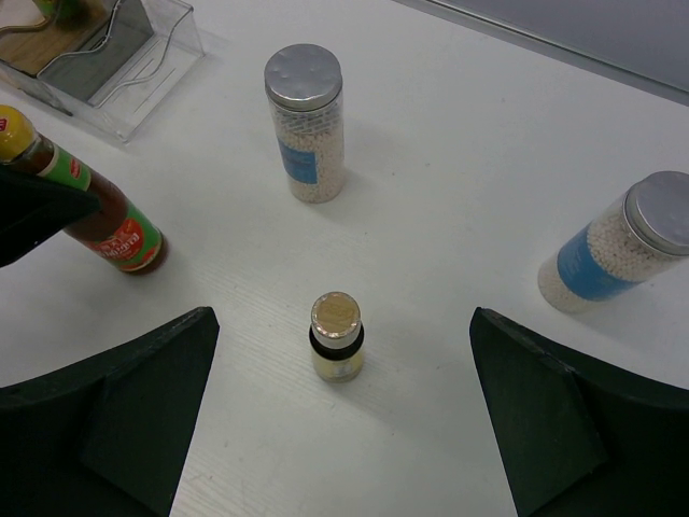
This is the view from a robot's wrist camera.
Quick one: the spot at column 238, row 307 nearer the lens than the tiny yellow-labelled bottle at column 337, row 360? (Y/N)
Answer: N
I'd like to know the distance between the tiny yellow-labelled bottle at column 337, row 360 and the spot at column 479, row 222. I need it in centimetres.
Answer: ~22.9 cm
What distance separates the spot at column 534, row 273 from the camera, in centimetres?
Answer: ~40.4 cm
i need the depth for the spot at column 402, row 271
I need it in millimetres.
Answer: ~405 mm
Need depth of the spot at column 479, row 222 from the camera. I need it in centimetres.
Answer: ~42.5 cm
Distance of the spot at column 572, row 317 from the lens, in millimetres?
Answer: ~387 mm
